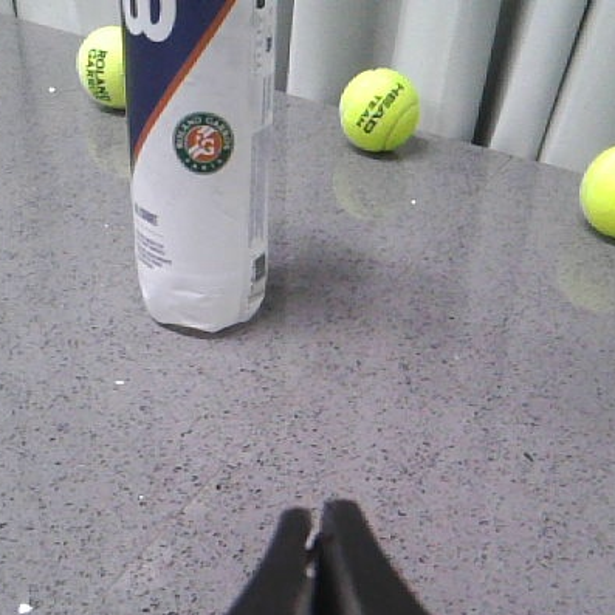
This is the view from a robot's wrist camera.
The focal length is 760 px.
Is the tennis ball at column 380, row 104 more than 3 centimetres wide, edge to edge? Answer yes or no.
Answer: Yes.
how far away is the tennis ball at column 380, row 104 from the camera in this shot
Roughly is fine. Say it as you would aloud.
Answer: Sixty-one centimetres.
